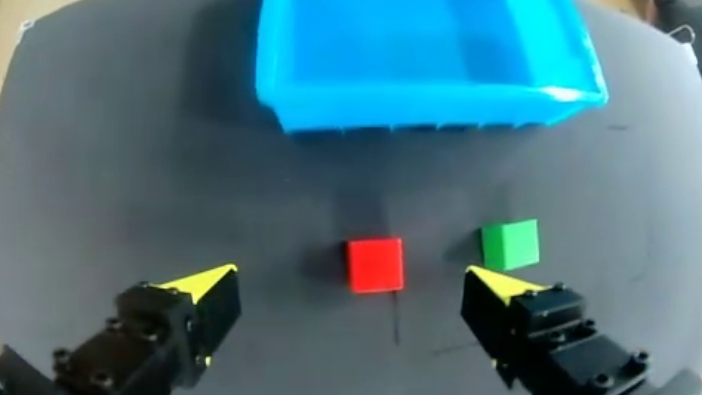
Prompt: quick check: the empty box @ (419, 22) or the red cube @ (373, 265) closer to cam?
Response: The red cube

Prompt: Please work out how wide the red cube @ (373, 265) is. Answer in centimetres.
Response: About 3.1 centimetres

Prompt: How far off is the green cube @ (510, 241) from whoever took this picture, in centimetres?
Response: About 17.4 centimetres

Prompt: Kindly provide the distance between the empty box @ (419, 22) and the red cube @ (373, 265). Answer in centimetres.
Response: About 19.2 centimetres

